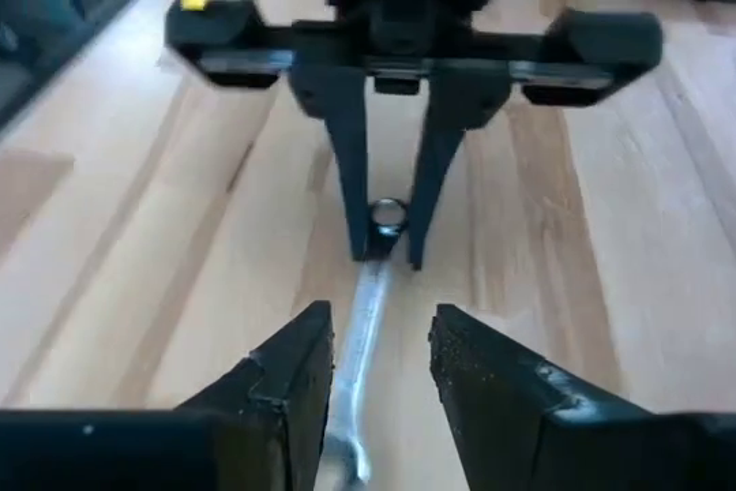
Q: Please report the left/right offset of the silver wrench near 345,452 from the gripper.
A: 0.9 cm to the left
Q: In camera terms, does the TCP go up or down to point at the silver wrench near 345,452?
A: Down
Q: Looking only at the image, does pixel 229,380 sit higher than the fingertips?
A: No
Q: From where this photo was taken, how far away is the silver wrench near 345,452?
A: Around 15.0 cm
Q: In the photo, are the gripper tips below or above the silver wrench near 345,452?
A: Above
